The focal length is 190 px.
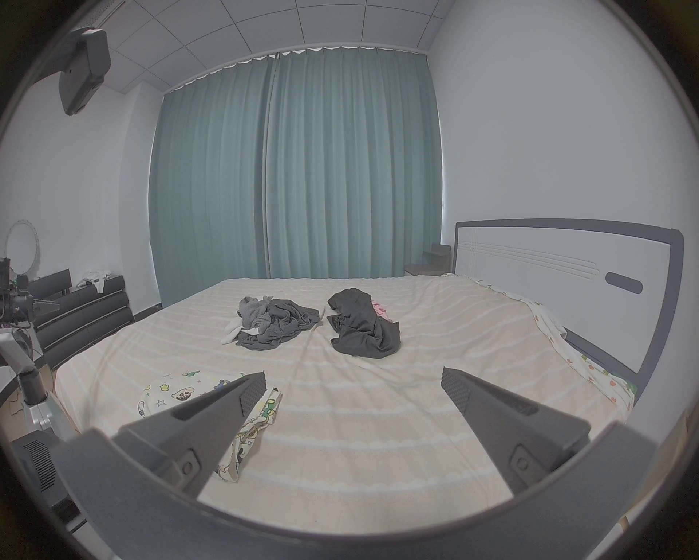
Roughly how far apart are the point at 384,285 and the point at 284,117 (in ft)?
5.881

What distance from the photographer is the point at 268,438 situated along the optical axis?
26.8cm

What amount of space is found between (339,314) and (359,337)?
0.252 metres

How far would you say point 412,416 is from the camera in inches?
12.35

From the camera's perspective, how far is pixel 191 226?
1.627 meters

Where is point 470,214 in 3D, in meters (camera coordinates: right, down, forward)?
(0.902, -0.490, 1.200)

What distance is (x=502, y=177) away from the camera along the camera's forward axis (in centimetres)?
82.3

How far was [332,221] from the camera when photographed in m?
1.669

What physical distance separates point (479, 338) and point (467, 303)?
20.6cm

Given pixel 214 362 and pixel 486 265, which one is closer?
pixel 214 362

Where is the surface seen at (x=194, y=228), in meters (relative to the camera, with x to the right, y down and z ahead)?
(-1.660, -0.561, 1.635)

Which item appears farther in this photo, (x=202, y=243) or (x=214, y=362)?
(x=202, y=243)

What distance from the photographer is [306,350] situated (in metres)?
0.554

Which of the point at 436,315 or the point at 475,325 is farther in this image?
the point at 436,315

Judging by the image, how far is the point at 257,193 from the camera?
1597 mm

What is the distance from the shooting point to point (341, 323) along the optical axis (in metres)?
0.673

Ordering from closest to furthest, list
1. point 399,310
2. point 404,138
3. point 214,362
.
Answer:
1. point 214,362
2. point 399,310
3. point 404,138

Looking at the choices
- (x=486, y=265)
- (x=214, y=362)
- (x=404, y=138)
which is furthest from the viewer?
(x=404, y=138)

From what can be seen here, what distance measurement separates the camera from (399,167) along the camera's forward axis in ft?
5.143

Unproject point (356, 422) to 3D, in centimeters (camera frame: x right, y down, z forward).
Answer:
(1.4, 27.4, 31.3)

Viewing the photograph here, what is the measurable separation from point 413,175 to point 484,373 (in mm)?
1755

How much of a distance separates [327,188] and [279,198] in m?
0.455

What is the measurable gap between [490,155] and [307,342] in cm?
146.6
